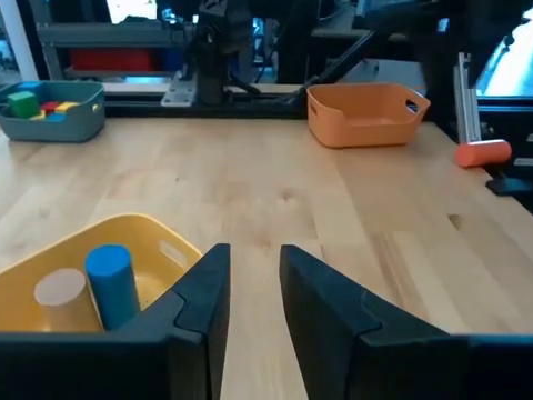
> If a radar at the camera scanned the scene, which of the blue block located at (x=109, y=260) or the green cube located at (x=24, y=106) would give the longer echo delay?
The green cube.
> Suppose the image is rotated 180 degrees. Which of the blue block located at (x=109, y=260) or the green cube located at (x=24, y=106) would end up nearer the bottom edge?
The green cube.
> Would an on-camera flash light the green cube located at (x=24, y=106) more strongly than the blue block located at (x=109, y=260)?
No.
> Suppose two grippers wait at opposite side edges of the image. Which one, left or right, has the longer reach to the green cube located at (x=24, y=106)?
Right.
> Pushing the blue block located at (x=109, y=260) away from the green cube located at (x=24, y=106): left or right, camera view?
Right.
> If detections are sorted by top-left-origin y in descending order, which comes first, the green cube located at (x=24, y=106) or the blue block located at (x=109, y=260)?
The blue block.
